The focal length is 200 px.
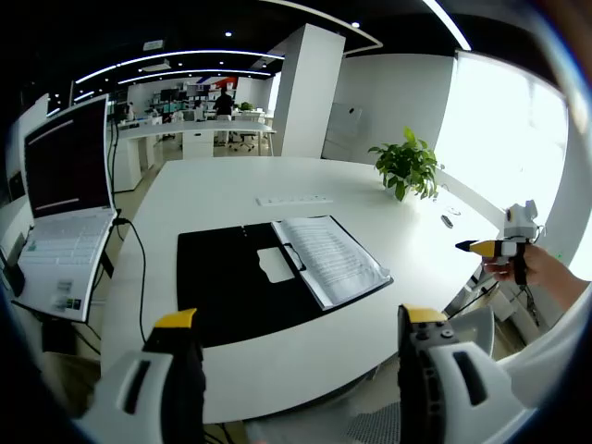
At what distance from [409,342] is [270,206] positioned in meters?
0.62

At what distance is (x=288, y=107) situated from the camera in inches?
102.11

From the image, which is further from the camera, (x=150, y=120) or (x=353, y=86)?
(x=150, y=120)

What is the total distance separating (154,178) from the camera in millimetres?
2321

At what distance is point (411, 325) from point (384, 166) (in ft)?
3.30

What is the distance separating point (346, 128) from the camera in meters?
3.25

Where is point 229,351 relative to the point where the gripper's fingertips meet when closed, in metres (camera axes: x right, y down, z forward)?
(-0.116, 0.155, 0.138)

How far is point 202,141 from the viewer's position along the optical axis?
204.6 cm

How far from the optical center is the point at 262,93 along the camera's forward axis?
5.98 m

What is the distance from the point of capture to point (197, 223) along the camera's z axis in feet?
1.70

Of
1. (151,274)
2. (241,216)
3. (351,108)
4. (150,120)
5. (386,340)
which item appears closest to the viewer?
(386,340)

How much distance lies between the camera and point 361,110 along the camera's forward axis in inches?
113.82

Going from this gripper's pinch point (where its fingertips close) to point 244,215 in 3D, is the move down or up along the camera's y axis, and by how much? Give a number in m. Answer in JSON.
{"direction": "up", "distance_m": 0.080}

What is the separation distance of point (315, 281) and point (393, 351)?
0.746 ft

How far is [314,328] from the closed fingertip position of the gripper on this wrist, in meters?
0.25

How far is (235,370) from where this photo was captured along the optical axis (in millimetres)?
228

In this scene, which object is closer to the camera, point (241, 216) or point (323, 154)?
point (241, 216)

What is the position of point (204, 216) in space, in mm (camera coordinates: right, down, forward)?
(-287, -16, 550)

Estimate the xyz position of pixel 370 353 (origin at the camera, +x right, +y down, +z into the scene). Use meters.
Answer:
(0.132, 0.243, 0.281)

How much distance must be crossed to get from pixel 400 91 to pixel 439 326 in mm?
3349

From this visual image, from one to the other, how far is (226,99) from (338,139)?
2780 millimetres

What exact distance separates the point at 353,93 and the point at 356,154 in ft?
4.07

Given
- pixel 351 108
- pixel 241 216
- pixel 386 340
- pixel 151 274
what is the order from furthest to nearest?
1. pixel 351 108
2. pixel 241 216
3. pixel 151 274
4. pixel 386 340

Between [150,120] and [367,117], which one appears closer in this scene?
[367,117]

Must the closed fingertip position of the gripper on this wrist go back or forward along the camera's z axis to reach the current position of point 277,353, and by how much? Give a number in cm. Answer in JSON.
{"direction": "forward", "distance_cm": 15.2}

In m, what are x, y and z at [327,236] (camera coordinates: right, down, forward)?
(0.085, 0.041, 0.556)

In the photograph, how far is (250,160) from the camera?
107.5 centimetres
